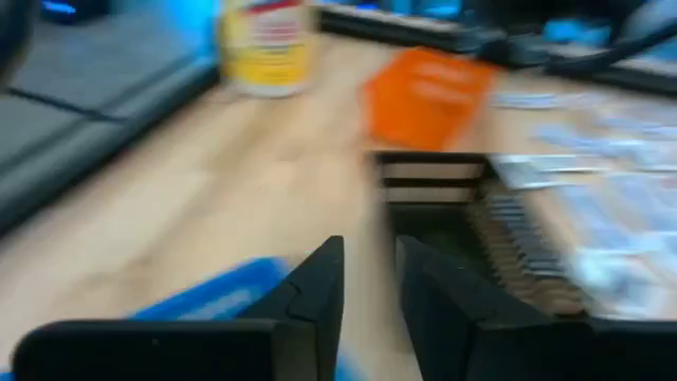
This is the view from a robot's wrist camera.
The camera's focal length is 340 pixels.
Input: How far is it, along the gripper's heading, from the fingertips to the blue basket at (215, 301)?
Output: 0.049 m
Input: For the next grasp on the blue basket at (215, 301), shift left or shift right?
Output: left
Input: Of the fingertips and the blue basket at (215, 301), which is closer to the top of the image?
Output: the fingertips
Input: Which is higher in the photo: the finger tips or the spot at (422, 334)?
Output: the finger tips
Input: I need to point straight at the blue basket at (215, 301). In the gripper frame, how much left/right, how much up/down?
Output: left 0.075 m, then down 0.056 m
